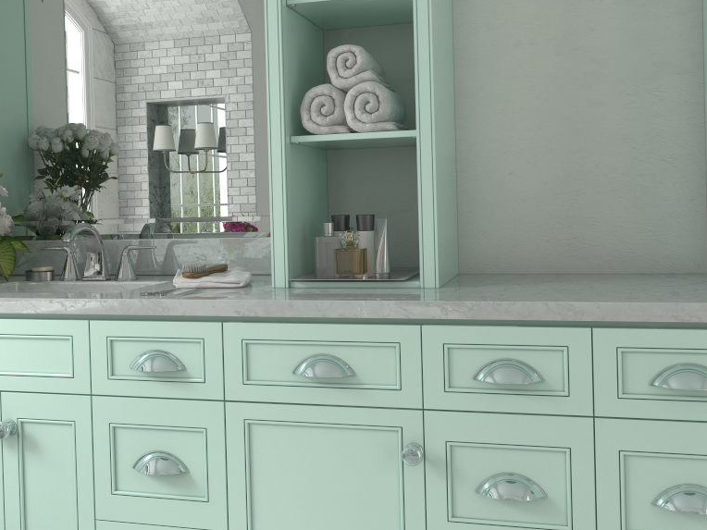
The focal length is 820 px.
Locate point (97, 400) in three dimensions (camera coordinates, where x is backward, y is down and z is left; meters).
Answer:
(-2.31, 0.38, 0.72)

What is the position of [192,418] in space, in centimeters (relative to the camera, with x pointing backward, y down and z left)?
(-224, 41, 43)

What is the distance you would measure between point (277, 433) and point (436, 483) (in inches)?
16.9

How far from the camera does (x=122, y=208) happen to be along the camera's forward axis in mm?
3043

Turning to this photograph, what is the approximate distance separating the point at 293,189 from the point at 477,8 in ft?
2.84

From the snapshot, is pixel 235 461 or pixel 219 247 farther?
pixel 219 247

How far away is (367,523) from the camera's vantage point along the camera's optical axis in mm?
2141

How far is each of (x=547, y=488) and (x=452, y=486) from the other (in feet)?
0.75

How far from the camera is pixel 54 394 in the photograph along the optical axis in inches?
92.2

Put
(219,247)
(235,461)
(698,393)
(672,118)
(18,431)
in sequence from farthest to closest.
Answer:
(219,247), (672,118), (18,431), (235,461), (698,393)

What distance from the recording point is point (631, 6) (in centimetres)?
254

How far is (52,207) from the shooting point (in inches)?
123

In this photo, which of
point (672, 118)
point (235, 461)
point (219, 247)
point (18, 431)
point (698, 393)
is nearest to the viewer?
point (698, 393)

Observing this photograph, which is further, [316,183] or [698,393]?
[316,183]

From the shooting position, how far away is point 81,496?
2342 mm

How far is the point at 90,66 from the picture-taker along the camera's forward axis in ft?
9.94

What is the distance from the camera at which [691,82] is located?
99.2 inches

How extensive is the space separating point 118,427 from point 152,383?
17cm

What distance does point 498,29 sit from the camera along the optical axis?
8.70 feet

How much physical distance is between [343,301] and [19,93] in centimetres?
180

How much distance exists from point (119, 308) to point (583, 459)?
1.27m

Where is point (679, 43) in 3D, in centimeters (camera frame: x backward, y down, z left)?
(-252, -69, -101)

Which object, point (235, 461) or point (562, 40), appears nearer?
point (235, 461)
